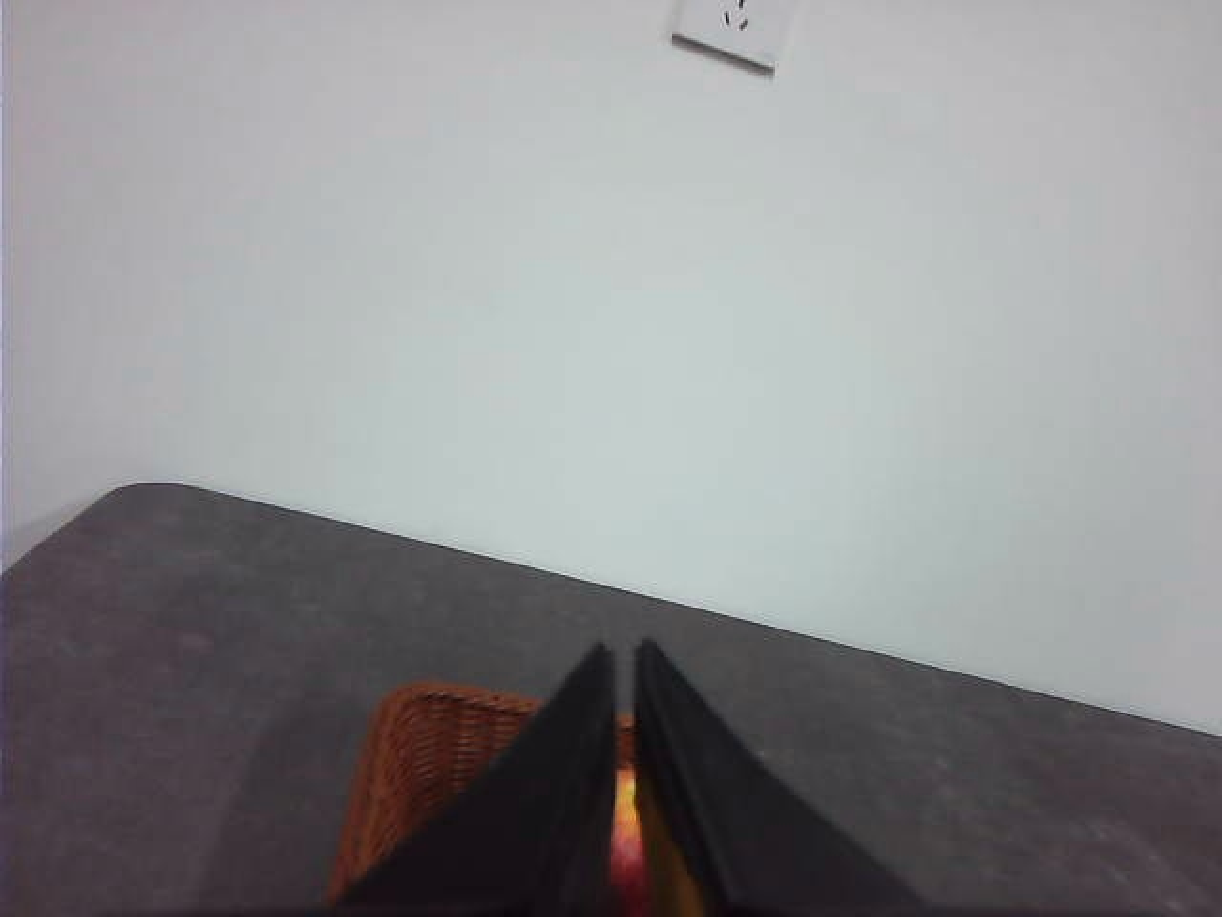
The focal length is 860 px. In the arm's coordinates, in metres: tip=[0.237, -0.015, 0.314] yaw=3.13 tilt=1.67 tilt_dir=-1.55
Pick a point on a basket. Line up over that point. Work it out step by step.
Basket: at (430, 767)
Where the gripper would land: below the image
Error right in the image ≈ -0.042 m
Error up in the image ≈ 0.316 m
Image right, in the arm's axes = (cos(yaw), sin(yaw)) = (cos(3.13), sin(3.13)) = (-1.000, 0.012)
Image up, in the arm's axes = (-sin(yaw), cos(yaw)) = (-0.012, -1.000)
Move = error right × image right + error up × image up = -0.042 × (-1.000, 0.012) + 0.316 × (-0.012, -1.000) = (0.038, -0.317) m
Goal = tip + move = (0.237, -0.015) + (0.038, -0.317) = (0.275, -0.332) m
Length of the move = √(0.038² + (-0.317)²) = 0.319 m
Lined up to begin with (within 0.02 m)? 0.319 ≥ 0.02, so no
